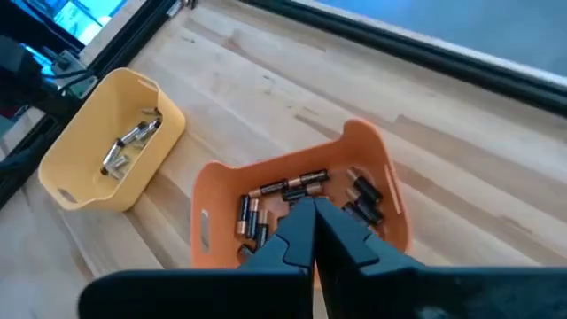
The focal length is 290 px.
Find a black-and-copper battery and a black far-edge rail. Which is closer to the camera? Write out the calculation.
Black-and-copper battery: pixel (361, 182), depth ≈ 32.0 cm
Black far-edge rail: pixel (542, 93), depth ≈ 28.9 cm
Comparison: 28.9 < 32.0
Closer: black far-edge rail
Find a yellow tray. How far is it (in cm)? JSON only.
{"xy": [127, 93], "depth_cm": 47.1}
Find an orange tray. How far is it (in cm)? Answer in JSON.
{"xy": [225, 182], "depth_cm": 34.2}
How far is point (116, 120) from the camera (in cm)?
48.1
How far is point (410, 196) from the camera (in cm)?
30.6
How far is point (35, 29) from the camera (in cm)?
78.5
